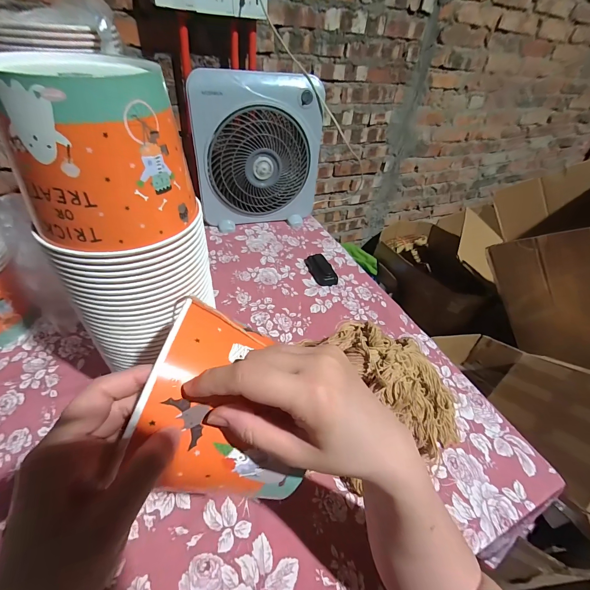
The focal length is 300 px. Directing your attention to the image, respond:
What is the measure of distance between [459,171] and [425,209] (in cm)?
23.3

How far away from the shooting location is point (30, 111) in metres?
0.21

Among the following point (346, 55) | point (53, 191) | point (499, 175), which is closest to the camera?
point (53, 191)

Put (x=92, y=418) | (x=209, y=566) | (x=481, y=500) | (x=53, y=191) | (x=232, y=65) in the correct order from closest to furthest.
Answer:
(x=92, y=418) < (x=53, y=191) < (x=209, y=566) < (x=481, y=500) < (x=232, y=65)

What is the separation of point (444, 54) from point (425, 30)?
0.454ft

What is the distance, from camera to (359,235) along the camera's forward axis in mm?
1455

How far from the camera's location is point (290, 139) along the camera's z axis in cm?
77.0

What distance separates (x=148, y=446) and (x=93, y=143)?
0.22 m

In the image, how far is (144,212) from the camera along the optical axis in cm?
27.7

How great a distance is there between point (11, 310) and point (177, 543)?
0.46 m

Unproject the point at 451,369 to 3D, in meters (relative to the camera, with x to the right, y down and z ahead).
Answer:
(0.293, 0.139, 0.567)

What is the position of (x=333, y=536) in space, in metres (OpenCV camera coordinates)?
(0.047, 0.296, 0.370)

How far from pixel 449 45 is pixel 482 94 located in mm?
327

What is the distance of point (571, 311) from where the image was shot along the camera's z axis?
0.84 metres

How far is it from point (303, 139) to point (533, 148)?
169.7 cm

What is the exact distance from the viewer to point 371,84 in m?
1.05

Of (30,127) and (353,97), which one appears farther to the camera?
(353,97)

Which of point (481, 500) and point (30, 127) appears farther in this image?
point (481, 500)

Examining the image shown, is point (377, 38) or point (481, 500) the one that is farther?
point (377, 38)

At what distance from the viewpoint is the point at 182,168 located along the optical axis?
11.90 inches

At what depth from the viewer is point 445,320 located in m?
1.18

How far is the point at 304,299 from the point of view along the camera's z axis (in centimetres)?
67.8

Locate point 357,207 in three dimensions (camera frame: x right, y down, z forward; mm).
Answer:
(282, -393, 1357)
